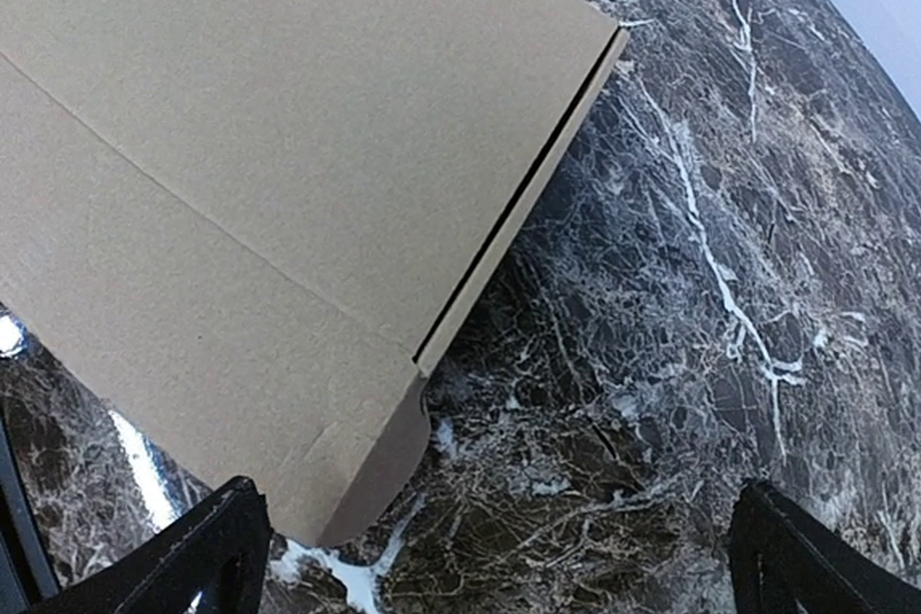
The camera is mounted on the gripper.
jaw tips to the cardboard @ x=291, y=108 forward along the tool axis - 4 inches
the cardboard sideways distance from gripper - left 3 inches
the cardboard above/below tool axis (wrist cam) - up 2 inches
